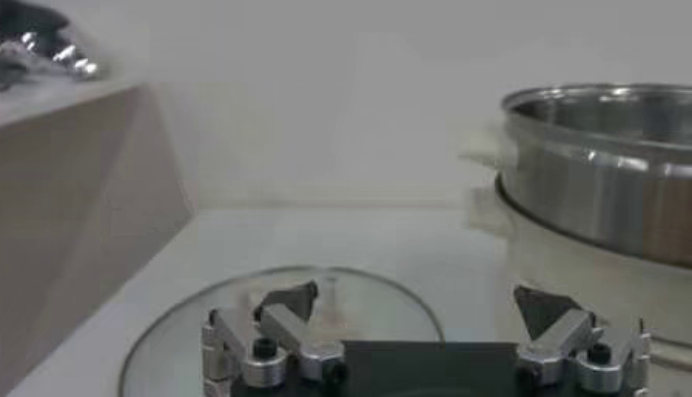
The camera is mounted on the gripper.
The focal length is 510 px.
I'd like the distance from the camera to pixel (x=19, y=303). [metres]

Approximately 0.975 metres

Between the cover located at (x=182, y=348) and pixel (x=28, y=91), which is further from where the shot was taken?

Pixel (x=28, y=91)

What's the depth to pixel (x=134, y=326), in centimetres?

Approximately 55.4 centimetres

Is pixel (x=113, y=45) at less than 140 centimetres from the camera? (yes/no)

Yes

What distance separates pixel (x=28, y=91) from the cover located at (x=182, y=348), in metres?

Approximately 0.362 metres

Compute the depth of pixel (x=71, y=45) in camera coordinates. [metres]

Approximately 0.698 metres

